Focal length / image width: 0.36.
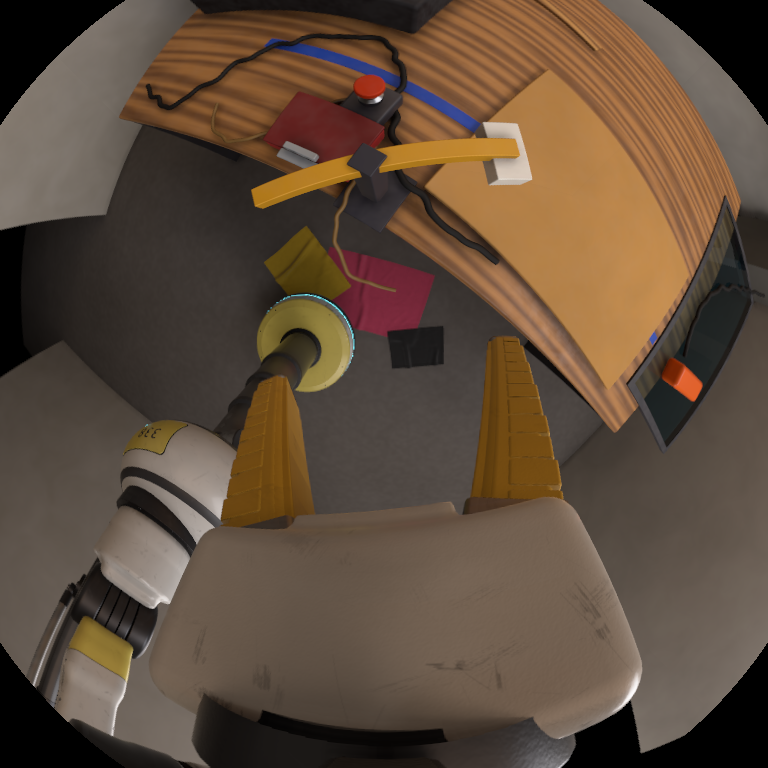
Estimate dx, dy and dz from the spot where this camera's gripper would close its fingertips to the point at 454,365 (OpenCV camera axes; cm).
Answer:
(39.0, -9.7, 134.8)

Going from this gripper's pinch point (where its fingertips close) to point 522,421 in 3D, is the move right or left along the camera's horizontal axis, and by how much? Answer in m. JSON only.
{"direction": "right", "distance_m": 0.041}

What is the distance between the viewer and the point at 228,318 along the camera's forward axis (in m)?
1.402

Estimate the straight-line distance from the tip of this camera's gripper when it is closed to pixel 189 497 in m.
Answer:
0.380

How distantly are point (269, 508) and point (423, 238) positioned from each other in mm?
599

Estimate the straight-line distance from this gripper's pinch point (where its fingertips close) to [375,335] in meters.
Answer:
1.304

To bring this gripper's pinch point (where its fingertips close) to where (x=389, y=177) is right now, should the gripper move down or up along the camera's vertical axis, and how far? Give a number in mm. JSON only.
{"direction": "up", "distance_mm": 419}

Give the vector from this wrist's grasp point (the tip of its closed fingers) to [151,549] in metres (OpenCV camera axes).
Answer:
(-0.339, 0.245, 0.084)

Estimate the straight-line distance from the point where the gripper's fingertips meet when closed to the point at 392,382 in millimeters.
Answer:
1403

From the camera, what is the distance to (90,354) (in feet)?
4.893

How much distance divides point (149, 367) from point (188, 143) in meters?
1.551

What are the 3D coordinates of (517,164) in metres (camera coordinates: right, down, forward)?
(0.197, -0.323, 0.288)

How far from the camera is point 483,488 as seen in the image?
6.4cm

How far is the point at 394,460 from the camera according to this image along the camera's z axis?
72.26 inches

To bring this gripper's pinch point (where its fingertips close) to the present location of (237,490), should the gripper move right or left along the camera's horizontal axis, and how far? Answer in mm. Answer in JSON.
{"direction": "left", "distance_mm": 49}

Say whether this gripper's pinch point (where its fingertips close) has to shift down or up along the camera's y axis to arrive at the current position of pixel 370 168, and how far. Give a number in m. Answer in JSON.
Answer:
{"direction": "up", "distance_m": 0.277}

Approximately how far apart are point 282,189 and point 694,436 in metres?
2.230

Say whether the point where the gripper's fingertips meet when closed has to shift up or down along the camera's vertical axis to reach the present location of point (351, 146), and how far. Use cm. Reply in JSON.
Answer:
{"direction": "up", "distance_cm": 46.0}

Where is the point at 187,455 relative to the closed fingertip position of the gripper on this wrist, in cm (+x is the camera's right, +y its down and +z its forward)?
(-30.9, 11.7, 18.2)

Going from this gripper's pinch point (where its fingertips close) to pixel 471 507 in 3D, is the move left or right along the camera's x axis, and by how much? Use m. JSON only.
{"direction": "right", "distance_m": 0.017}
